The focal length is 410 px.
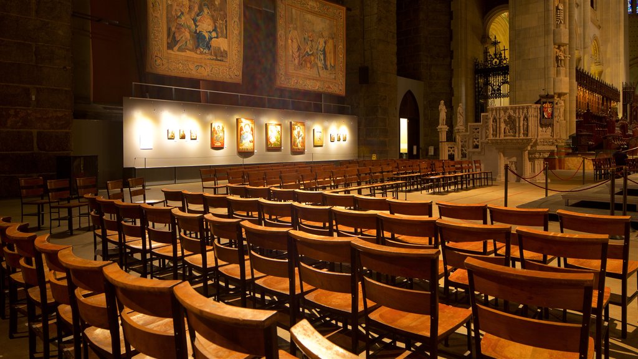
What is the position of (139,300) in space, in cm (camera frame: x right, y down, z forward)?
(-70, 47, 161)

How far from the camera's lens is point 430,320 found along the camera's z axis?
1940 mm

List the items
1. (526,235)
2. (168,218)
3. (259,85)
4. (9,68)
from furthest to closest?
(259,85) > (9,68) > (168,218) > (526,235)

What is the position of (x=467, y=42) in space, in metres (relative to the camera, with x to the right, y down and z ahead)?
(9.18, -8.49, 25.41)

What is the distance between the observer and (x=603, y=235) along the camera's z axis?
2312mm

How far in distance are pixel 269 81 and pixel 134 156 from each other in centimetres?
783

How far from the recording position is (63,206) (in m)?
6.52

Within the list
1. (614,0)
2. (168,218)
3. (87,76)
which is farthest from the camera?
(614,0)

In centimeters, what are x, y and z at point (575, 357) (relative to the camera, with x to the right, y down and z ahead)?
(113, 78, 181)

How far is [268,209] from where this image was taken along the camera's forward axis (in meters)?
4.12

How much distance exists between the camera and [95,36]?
14008 millimetres

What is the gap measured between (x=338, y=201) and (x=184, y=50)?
10.8 metres

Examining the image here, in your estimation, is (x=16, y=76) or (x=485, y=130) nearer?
(x=16, y=76)

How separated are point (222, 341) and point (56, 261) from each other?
5.16 feet

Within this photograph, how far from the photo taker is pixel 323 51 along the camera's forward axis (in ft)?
60.5

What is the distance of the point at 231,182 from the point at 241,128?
6.73 m

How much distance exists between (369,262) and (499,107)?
14.8m

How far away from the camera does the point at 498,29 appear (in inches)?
1161

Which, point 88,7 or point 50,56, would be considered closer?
point 50,56

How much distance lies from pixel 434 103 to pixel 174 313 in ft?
84.5

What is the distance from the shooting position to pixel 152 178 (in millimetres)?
14461

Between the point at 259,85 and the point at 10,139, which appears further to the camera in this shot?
the point at 259,85

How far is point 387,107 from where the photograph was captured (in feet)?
69.9
